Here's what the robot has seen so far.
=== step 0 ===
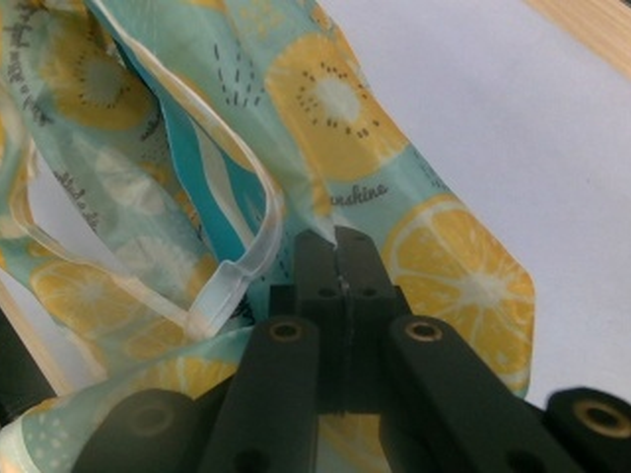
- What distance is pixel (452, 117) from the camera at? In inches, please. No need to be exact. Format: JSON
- {"value_in": 14}
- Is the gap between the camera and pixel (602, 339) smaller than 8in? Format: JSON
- {"value": false}
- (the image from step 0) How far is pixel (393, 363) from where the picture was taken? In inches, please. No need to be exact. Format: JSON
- {"value_in": 3}
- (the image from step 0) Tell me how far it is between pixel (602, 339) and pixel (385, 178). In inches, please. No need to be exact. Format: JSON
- {"value_in": 11}
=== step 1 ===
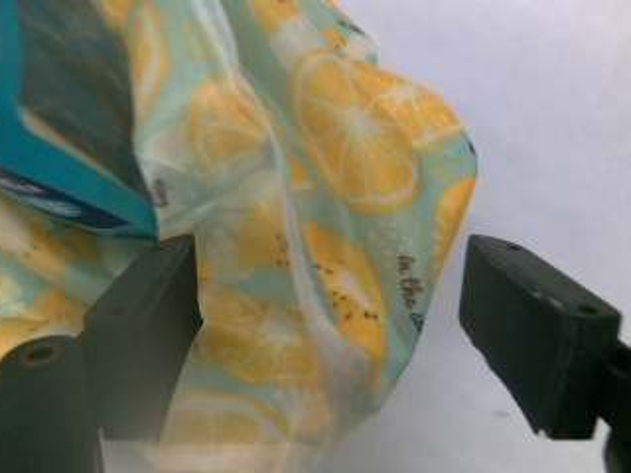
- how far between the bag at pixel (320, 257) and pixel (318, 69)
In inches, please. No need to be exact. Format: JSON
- {"value_in": 2}
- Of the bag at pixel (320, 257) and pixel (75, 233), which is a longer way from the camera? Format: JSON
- {"value": "pixel (75, 233)"}
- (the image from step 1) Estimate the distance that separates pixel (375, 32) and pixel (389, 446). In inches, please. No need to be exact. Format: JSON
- {"value_in": 9}
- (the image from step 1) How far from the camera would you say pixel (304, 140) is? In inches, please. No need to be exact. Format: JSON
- {"value_in": 4}
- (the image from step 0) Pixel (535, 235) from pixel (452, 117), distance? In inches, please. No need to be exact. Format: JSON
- {"value_in": 5}
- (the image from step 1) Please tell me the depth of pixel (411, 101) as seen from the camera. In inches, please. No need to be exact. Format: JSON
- {"value_in": 5}
